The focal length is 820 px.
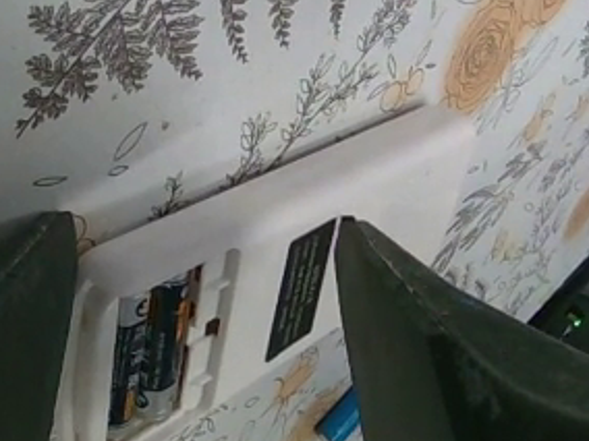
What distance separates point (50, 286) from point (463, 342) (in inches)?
2.65

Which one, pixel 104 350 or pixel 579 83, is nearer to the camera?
pixel 104 350

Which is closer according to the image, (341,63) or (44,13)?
(44,13)

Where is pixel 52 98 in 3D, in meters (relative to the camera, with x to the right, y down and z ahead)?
(-0.040, -0.020, 0.131)

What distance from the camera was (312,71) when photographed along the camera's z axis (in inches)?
7.30

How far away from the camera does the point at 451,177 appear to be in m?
0.229

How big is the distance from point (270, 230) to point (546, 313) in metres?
0.369

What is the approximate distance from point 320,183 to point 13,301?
9.2 cm

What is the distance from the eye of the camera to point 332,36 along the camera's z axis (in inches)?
7.28

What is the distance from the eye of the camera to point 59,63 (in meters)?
0.128

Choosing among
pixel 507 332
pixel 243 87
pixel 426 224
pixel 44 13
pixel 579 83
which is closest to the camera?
pixel 507 332

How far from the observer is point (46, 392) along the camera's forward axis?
12.6 cm

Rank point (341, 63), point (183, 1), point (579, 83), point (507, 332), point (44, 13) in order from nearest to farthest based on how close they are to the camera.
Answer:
point (507, 332) → point (44, 13) → point (183, 1) → point (341, 63) → point (579, 83)

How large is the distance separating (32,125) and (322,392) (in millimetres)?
186

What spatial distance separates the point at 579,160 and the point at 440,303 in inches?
12.41

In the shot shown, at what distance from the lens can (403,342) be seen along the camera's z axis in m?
0.102

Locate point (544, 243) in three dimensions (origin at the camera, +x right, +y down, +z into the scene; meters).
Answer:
(0.122, 0.010, 0.417)

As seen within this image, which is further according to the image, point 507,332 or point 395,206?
point 395,206

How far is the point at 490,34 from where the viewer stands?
0.248 meters

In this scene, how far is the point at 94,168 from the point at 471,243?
0.214 m

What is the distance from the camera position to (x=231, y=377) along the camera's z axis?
0.192m

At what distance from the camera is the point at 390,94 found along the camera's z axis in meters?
0.219

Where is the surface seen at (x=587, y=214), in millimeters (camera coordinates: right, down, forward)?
(158, -4, 458)
